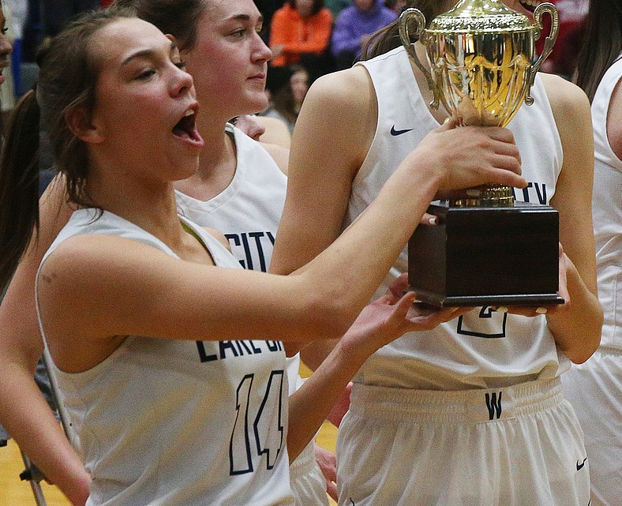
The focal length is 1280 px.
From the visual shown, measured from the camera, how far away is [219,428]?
174 cm

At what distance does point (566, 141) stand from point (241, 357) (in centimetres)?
68

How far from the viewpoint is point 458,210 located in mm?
1808

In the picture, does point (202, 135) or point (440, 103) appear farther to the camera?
point (202, 135)

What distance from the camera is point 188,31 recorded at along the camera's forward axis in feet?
7.86

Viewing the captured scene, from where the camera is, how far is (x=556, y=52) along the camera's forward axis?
30.1 ft

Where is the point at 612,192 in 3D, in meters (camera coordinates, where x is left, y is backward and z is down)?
(-0.59, -2.46, -0.12)

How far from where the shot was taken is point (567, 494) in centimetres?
202

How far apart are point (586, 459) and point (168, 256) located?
82 cm

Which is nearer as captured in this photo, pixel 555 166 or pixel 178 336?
pixel 178 336

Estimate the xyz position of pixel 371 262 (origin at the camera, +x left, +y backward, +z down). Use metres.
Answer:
(-0.08, -1.71, 0.01)

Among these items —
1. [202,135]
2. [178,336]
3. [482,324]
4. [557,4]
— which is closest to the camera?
[178,336]

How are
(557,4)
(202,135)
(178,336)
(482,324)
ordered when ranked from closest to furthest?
(178,336), (482,324), (202,135), (557,4)

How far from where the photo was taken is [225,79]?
2.37 meters

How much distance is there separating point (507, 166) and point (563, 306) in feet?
0.84

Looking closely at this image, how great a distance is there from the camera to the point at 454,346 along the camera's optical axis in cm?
198

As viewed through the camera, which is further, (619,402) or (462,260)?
(619,402)

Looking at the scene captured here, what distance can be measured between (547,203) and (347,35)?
8.35 m

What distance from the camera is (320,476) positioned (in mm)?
2340

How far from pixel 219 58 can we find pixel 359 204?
0.51 m

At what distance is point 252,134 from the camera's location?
286 centimetres

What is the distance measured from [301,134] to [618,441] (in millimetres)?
940

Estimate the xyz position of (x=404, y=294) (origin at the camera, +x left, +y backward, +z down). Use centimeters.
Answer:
(-14, -191, 6)
